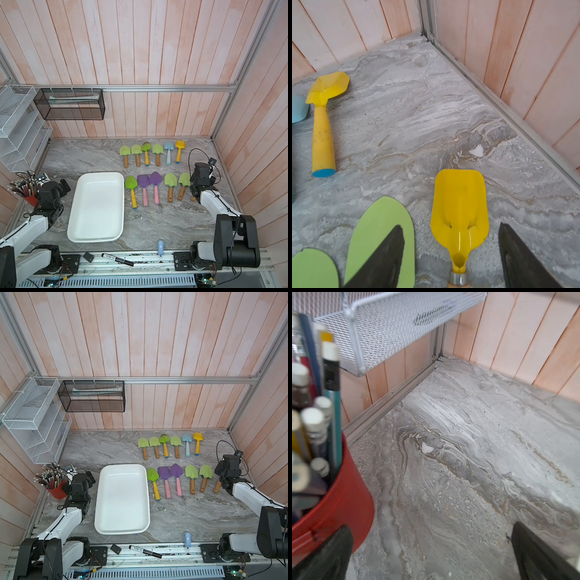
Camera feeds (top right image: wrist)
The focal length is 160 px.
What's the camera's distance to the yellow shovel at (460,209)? 0.180 metres.
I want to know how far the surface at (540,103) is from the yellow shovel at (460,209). 0.214 metres.
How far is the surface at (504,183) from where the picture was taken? 0.212 metres.
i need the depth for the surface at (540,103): 0.254 metres.
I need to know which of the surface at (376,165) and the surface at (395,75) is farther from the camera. The surface at (395,75).
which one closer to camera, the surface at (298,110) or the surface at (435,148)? The surface at (435,148).
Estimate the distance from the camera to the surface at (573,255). 0.166 metres.
